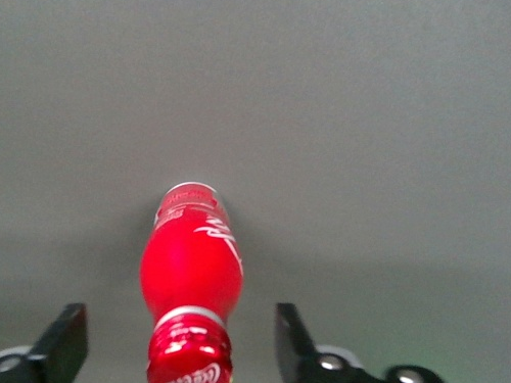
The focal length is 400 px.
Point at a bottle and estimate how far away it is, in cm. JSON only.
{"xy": [190, 272], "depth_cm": 15.8}
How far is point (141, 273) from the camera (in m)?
0.18
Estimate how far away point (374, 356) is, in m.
0.33
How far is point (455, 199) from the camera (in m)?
0.30
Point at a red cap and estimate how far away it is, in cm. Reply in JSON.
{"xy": [190, 365], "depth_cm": 12.6}
